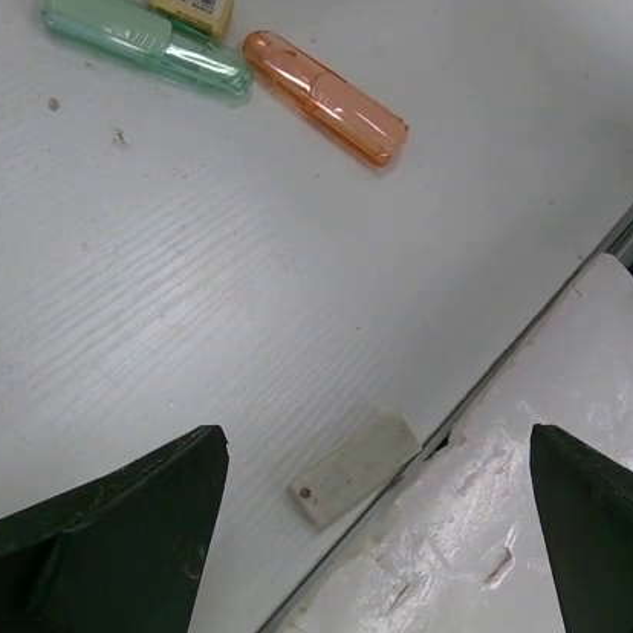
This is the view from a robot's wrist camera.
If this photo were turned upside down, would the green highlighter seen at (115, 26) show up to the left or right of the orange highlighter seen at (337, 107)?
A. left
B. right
B. right
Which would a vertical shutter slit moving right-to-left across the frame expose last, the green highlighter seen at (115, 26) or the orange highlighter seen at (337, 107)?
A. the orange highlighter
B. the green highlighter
B. the green highlighter
